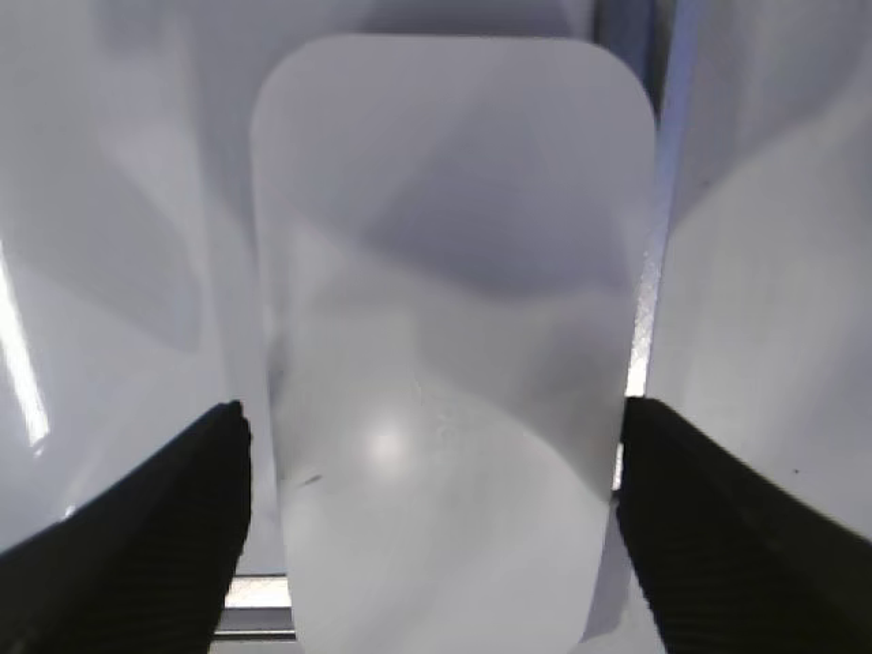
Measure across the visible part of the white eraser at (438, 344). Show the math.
True size ≈ 5.9 cm
Endpoints: (270, 344), (628, 344)
Apparent size = 628 - 270 = 358 px
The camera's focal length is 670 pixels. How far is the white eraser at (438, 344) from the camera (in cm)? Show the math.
Distance from the camera = focal length × true size / apparent size = 670 × 5.9 / 358 = 11.0 cm
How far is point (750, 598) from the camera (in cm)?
7.7
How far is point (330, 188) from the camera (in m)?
0.104
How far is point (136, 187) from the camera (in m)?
0.141
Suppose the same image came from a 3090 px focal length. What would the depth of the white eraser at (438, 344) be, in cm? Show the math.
Distance from the camera = focal length × true size / apparent size = 3090 × 5.9 / 358 = 50.9 cm
